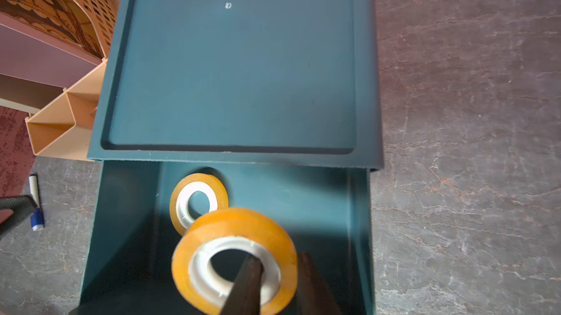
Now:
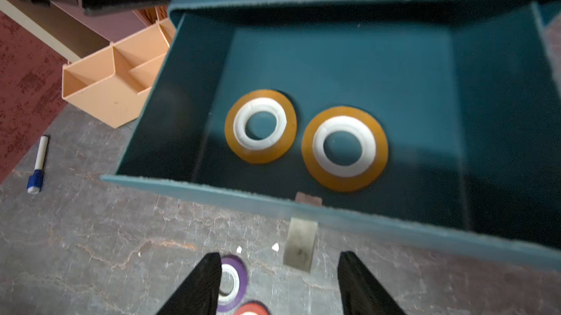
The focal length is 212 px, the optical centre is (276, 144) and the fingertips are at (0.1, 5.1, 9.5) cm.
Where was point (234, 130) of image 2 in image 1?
[177, 212]
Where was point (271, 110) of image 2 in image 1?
[203, 192]
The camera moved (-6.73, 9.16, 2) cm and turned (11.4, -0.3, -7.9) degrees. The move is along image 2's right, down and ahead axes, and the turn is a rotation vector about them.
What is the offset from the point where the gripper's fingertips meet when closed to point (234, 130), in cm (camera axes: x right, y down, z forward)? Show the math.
In image 1: (177, 212)
Lens distortion: small
With the camera's turn undone = (177, 212) rotated by (-11.4, 0.3, 7.9) degrees = (158, 246)
Shift in y = 246 - 130 = 116 px
Pixels from centre = 246 - 144 = 102 px
Depth = (focal length * move down - pixels from centre * move ahead) / shift = (212 * 9.16 - 102 * 2) / 116 = (1941.92 - 204) / 116 = 1737.92 / 116 = 15.0 cm
Right of the camera = (x - centre x) * depth / focal length = (234 - 276) * 15.0 / 212 = -3.0 cm
Down from the camera = (y - centre y) * depth / focal length = (130 - 144) * 15.0 / 212 = -1.0 cm
Offset = (right, down, depth) - fingertips = (-3.0, -1.0, 15.0) - (0.1, 5.1, 9.5) = (-3.1, -6.1, 5.5) cm
Would the fingertips close on that exact spot? no
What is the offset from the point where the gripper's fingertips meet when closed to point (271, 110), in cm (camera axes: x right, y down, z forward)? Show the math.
In image 1: (203, 192)
Lens distortion: small
With the camera's turn undone = (203, 192) rotated by (-11.4, 0.3, 7.9) degrees = (190, 227)
Shift in y = 227 - 110 = 117 px
Pixels from centre = 227 - 144 = 83 px
Depth = (focal length * move down - pixels from centre * move ahead) / shift = (212 * 9.16 - 83 * 2) / 117 = (1941.92 - 166) / 117 = 1775.92 / 117 = 15.2 cm
Right of the camera = (x - centre x) * depth / focal length = (271 - 276) * 15.2 / 212 = -0.4 cm
Down from the camera = (y - centre y) * depth / focal length = (110 - 144) * 15.2 / 212 = -2.4 cm
Offset = (right, down, depth) - fingertips = (-0.4, -2.4, 15.2) - (0.1, 5.1, 9.5) = (-0.5, -7.5, 5.7) cm
Would the fingertips close on that exact spot? no
